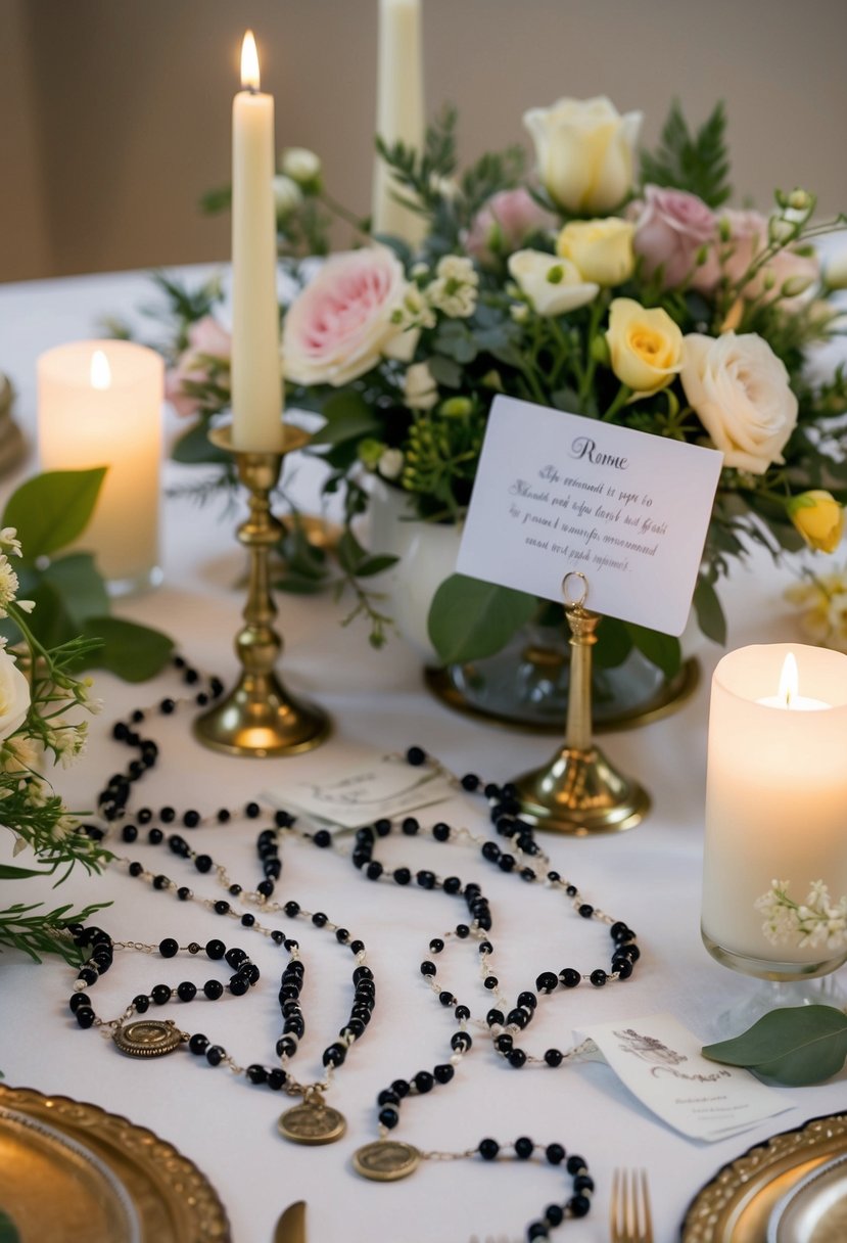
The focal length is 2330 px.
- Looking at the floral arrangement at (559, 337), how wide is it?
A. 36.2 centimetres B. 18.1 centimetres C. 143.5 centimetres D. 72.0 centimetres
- A. 36.2 centimetres
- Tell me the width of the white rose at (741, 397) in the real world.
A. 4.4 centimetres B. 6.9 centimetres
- B. 6.9 centimetres
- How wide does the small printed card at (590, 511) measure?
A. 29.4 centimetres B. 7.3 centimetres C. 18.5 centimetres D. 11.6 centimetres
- D. 11.6 centimetres
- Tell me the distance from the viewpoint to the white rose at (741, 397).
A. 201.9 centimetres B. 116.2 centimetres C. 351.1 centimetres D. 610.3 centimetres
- B. 116.2 centimetres
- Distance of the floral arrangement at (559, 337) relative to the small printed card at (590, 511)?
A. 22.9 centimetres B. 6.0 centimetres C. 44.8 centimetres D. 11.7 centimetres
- D. 11.7 centimetres
